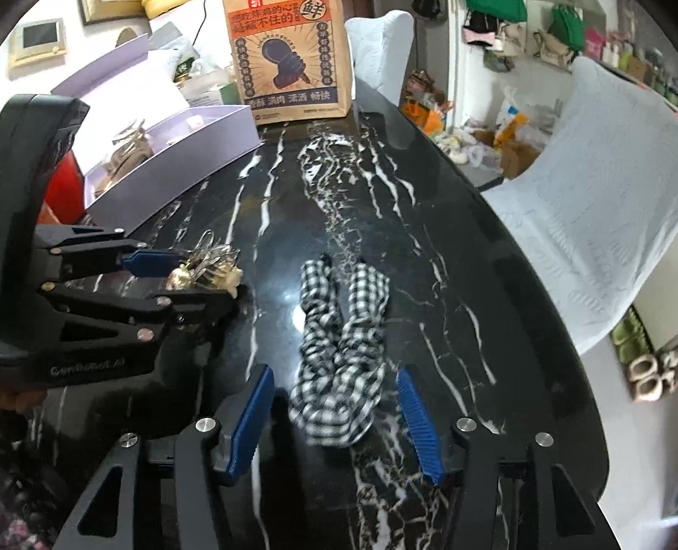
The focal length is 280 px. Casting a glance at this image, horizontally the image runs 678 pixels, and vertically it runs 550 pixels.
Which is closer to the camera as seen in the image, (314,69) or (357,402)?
(357,402)

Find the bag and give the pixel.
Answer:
(292, 55)

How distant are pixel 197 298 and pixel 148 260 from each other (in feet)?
0.169

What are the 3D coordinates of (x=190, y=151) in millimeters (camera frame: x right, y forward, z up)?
(-161, 253, 138)

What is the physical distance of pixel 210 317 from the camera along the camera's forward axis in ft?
0.469

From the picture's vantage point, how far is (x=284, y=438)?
0.359 ft

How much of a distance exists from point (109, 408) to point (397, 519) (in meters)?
0.180

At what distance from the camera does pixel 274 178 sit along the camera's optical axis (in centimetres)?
25.4

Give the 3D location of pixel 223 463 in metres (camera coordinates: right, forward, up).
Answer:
(-0.031, 0.057, -0.050)

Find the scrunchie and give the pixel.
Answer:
(341, 348)

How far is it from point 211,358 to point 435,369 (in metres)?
0.120

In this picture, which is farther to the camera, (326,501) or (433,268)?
(433,268)

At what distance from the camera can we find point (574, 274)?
0.442 m

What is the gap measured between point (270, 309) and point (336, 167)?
16.2 centimetres

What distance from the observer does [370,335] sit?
13.2 centimetres

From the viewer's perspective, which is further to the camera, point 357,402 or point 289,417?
point 289,417

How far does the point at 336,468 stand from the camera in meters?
0.099

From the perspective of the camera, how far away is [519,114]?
1.352 meters

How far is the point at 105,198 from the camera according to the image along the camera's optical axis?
199 millimetres
